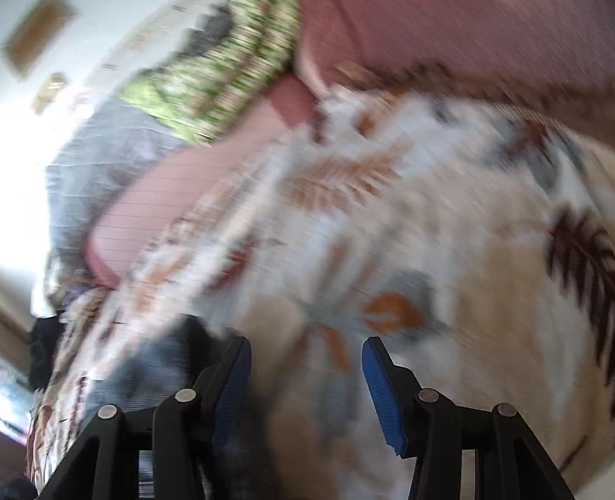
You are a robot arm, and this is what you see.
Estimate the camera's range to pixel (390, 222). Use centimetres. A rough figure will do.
23 cm
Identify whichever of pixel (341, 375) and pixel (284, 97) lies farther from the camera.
Pixel (284, 97)
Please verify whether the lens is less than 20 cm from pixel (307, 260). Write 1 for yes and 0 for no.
0
